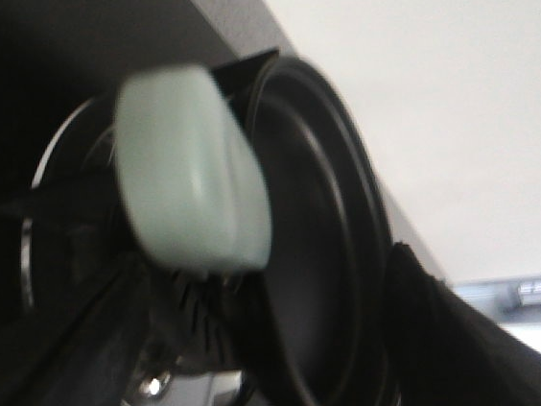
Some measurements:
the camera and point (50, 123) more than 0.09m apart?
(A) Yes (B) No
A
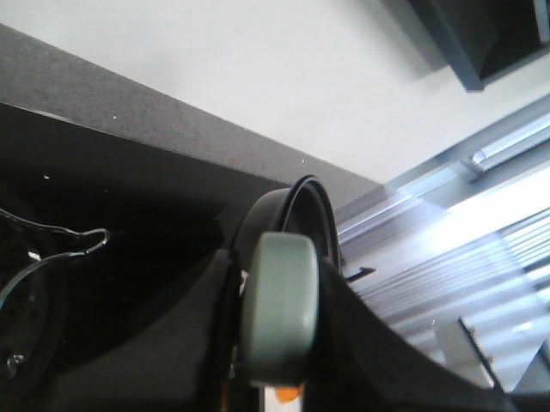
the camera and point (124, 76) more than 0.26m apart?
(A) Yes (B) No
A
